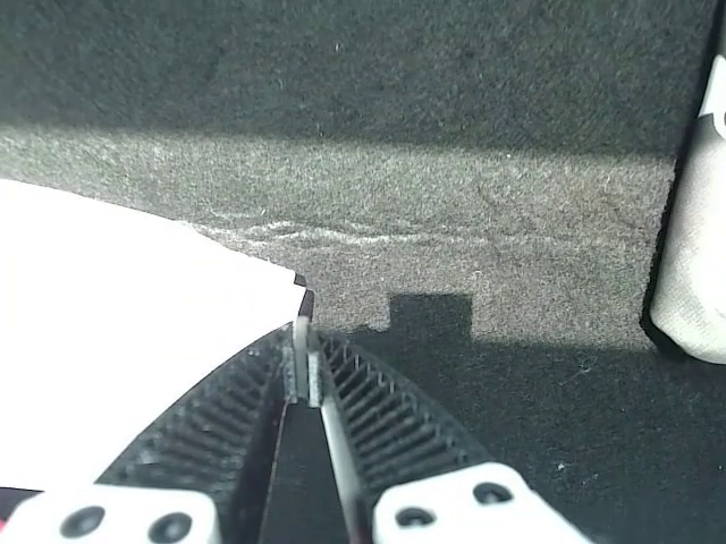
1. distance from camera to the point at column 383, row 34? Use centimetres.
18.7 centimetres.
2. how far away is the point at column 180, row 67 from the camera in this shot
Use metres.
0.186 metres.
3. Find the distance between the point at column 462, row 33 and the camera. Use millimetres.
189 millimetres.
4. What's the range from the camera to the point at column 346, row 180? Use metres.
0.203 metres.
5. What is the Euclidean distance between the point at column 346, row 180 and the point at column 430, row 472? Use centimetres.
13.7 centimetres.
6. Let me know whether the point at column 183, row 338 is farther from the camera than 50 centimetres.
Nope.
